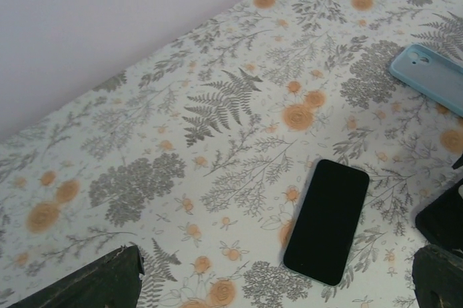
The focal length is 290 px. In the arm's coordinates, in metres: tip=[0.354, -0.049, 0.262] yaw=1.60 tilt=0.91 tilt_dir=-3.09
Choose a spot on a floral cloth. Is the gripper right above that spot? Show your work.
Floral cloth: pixel (154, 167)
Spot straight below the gripper: (283, 293)
Error right in the picture ~ -0.173 m
Error up in the picture ~ 0.157 m
Picture right, in the arm's axes = (cos(yaw), sin(yaw)) = (cos(1.60), sin(1.60)) = (-0.029, 1.000)
Picture up, in the arm's axes = (-sin(yaw), cos(yaw)) = (-1.000, -0.029)
Move = error right * picture right + error up * picture up = -0.173 * (-0.029, 1.000) + 0.157 * (-1.000, -0.029) = (-0.152, -0.178) m
Goal = tip + move = (0.354, -0.049) + (-0.152, -0.178) = (0.202, -0.227) m
Distance to move = sqrt((-0.152)**2 + (-0.178)**2) = 0.234 m
Lined up (within 0.02 m)? 0.234 >= 0.02, so no
